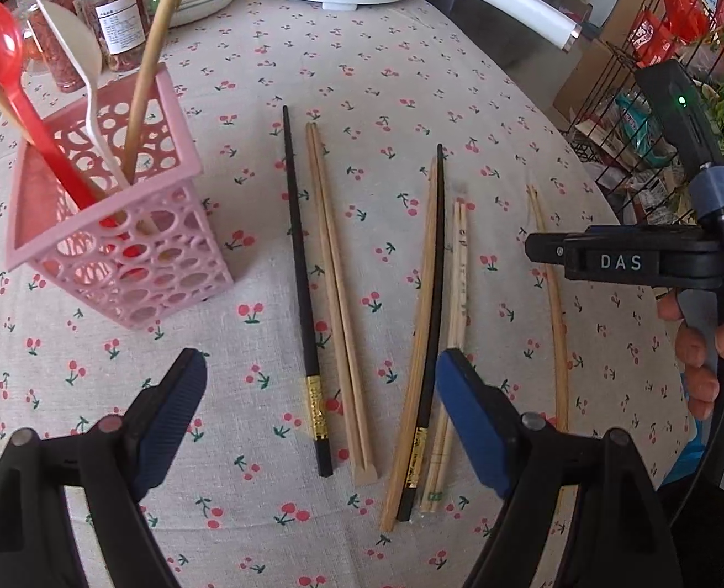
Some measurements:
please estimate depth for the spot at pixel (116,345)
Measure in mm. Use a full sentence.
From the lens, the spot at pixel (116,345) is about 152 millimetres away.
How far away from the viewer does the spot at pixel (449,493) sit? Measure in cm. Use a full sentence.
The spot at pixel (449,493) sits 15.6 centimetres from the camera.
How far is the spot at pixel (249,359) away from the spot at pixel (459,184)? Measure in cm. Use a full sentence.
The 3D distance between the spot at pixel (249,359) and the spot at pixel (459,184) comes to 18.3 centimetres.
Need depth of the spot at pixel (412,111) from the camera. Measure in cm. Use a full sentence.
Seen from the camera, the spot at pixel (412,111) lies at a depth of 25.2 centimetres.
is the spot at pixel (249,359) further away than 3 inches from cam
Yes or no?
Yes
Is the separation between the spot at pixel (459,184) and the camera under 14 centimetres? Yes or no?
No
